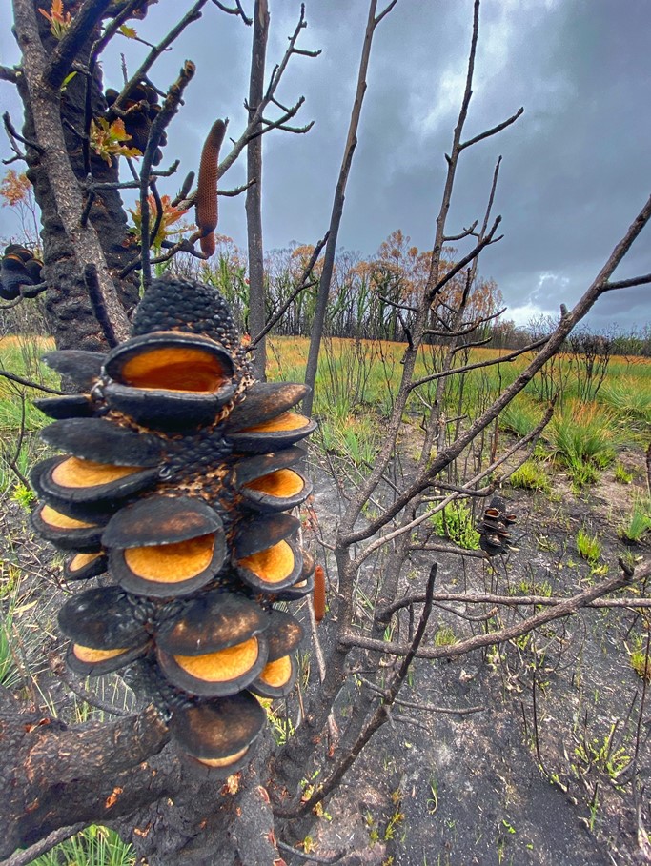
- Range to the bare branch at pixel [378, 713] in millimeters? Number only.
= 337
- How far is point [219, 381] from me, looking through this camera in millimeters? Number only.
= 226
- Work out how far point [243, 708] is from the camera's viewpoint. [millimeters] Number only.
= 243
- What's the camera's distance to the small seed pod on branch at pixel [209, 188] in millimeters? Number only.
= 332
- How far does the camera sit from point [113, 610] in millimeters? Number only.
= 243
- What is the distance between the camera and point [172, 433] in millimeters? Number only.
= 230
